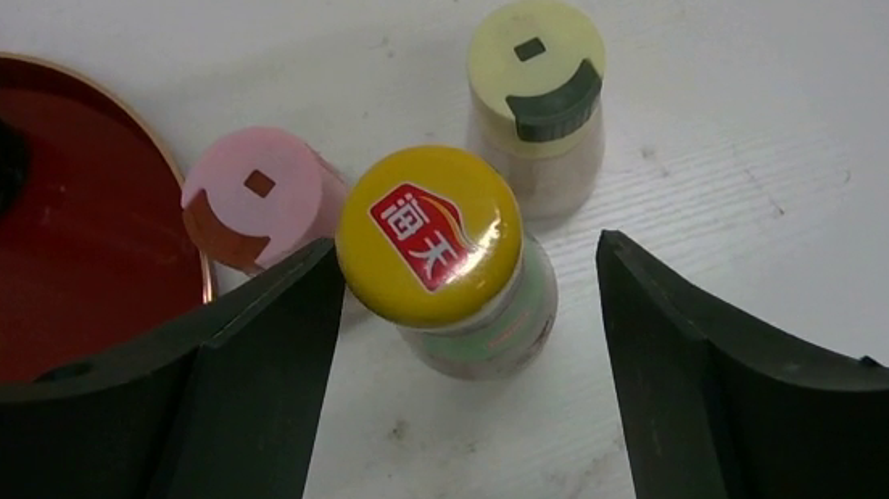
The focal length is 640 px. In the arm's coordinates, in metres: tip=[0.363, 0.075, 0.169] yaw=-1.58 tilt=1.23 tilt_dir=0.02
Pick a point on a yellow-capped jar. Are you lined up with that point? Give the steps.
Yellow-capped jar: pixel (430, 240)
Going straight down, the gripper lands at: (469, 248)
Error right in the image ≈ -0.003 m
Error up in the image ≈ -0.005 m
Image right, in the arm's axes = (cos(yaw), sin(yaw)) = (cos(-1.58), sin(-1.58)) = (-0.009, -1.000)
Image up, in the arm's axes = (-sin(yaw), cos(yaw)) = (1.000, -0.009)
Move = error right × image right + error up × image up = -0.003 × (-0.009, -1.000) + (-0.005) × (1.000, -0.009) = (-0.005, 0.003) m
Goal = tip + move = (0.363, 0.075) + (-0.005, 0.003) = (0.358, 0.078) m
Length of the move = √((-0.005)² + 0.003²) = 0.006 m
Lined up (within 0.02 m)? 0.006 < 0.02, so yes
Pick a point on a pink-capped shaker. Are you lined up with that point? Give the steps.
Pink-capped shaker: pixel (258, 195)
Going straight down, the gripper lands at: (469, 248)
Error right in the image ≈ -0.071 m
Error up in the image ≈ 0.028 m
Image right, in the arm's axes = (cos(yaw), sin(yaw)) = (cos(-1.58), sin(-1.58)) = (-0.009, -1.000)
Image up, in the arm's axes = (-sin(yaw), cos(yaw)) = (1.000, -0.009)
Move = error right × image right + error up × image up = -0.071 × (-0.009, -1.000) + 0.028 × (1.000, -0.009) = (0.029, 0.071) m
Goal = tip + move = (0.363, 0.075) + (0.029, 0.071) = (0.392, 0.146) m
Length of the move = √(0.029² + 0.071²) = 0.077 m
Lined up (within 0.02 m)? 0.077 ≥ 0.02, so no
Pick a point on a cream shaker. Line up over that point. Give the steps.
Cream shaker: pixel (533, 97)
Going straight down, the gripper lands at: (469, 248)
Error right in the image ≈ 0.016 m
Error up in the image ≈ 0.058 m
Image right, in the arm's axes = (cos(yaw), sin(yaw)) = (cos(-1.58), sin(-1.58)) = (-0.009, -1.000)
Image up, in the arm's axes = (-sin(yaw), cos(yaw)) = (1.000, -0.009)
Move = error right × image right + error up × image up = 0.016 × (-0.009, -1.000) + 0.058 × (1.000, -0.009) = (0.058, -0.017) m
Goal = tip + move = (0.363, 0.075) + (0.058, -0.017) = (0.421, 0.058) m
Length of the move = √(0.058² + (-0.017)²) = 0.060 m
Lined up before the move (within 0.02 m)? 0.060 ≥ 0.02, so no
